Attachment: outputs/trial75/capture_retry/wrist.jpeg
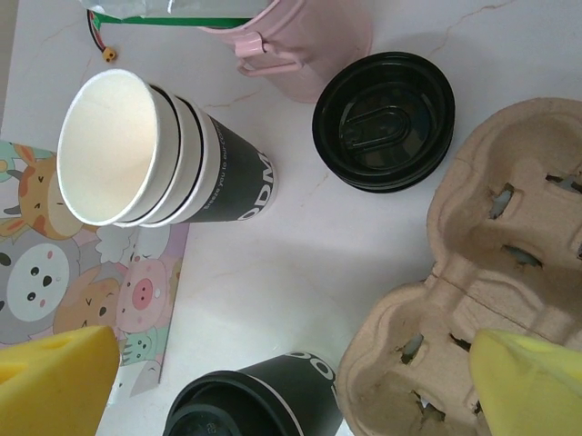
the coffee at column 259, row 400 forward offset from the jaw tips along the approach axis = 0.05 m
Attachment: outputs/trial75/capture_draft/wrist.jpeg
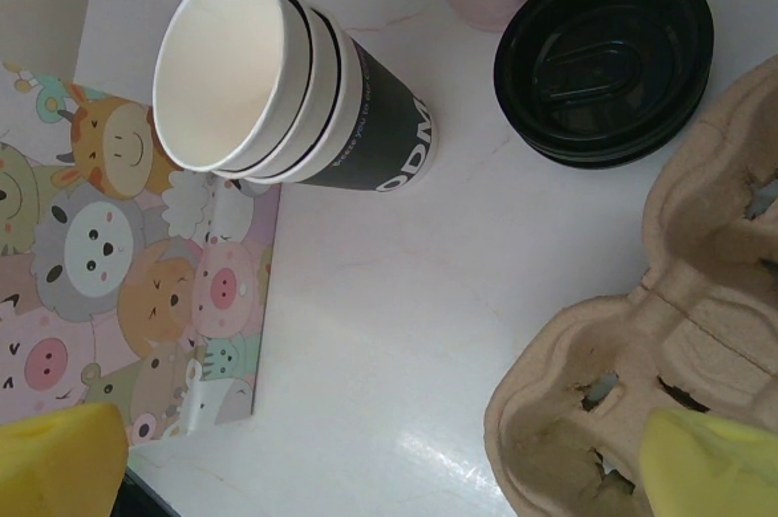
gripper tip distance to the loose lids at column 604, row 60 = 0.22 m
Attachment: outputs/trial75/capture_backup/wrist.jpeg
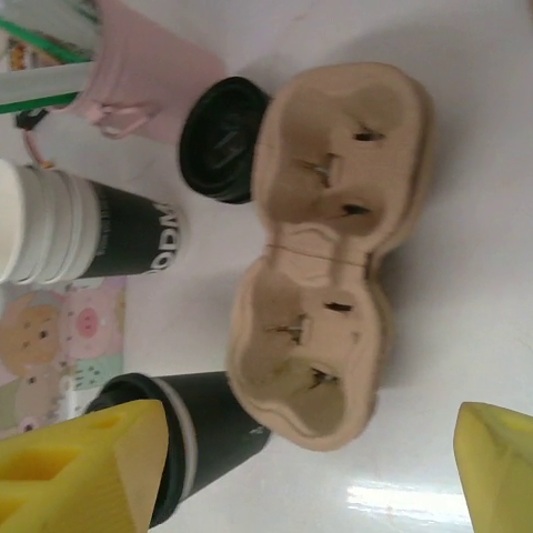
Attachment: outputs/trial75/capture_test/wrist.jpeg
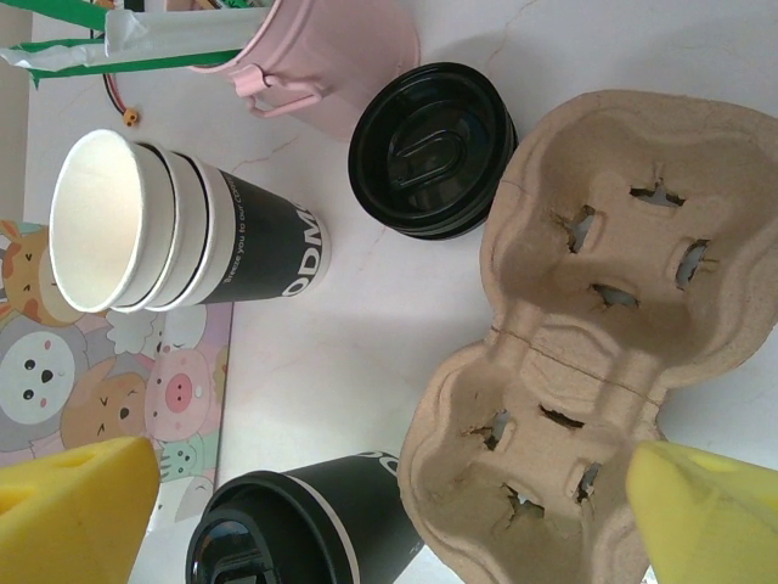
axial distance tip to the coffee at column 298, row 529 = 0.06 m
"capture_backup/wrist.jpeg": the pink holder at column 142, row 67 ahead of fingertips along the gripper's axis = 0.27 m
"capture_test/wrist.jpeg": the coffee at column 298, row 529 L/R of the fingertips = Left
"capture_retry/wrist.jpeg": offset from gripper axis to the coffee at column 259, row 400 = Left: 0.02 m, then down: 0.09 m
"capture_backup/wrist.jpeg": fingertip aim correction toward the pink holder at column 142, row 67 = Left: 0.12 m, then up: 0.06 m
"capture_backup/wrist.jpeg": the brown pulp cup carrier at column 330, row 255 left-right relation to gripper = Right
